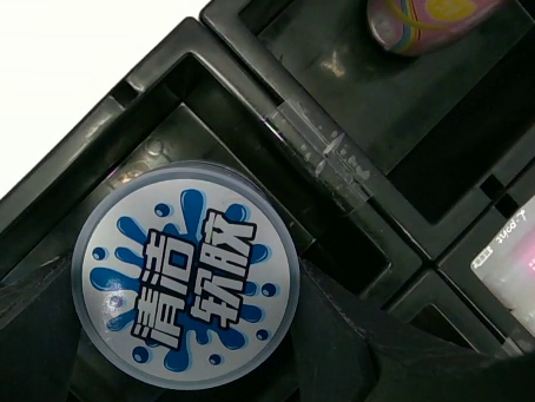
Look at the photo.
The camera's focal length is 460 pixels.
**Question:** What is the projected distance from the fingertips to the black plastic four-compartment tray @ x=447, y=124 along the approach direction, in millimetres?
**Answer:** Still 103 millimetres.

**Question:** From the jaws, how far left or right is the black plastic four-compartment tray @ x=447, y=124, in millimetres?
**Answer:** Estimate: 129 millimetres to the right.

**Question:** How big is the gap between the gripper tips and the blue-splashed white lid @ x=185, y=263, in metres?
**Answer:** About 0.024 metres.

